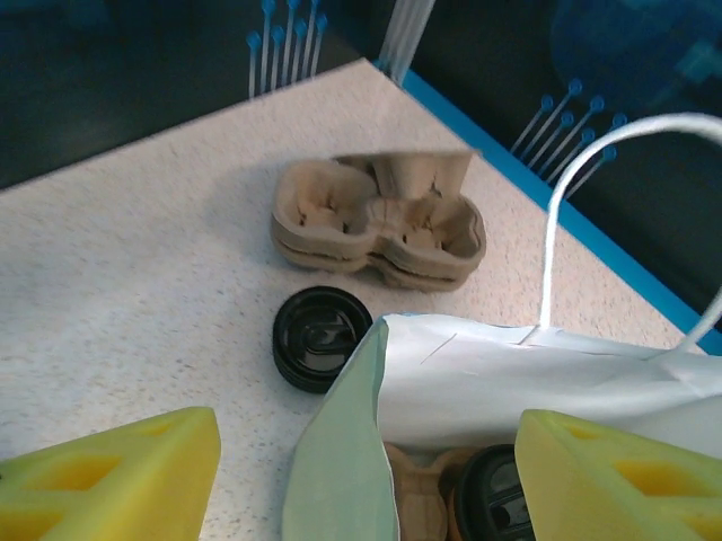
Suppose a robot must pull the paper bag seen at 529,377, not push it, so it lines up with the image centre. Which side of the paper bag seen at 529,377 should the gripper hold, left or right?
left
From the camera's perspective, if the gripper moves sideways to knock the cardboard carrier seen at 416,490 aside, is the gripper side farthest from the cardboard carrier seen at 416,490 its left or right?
left
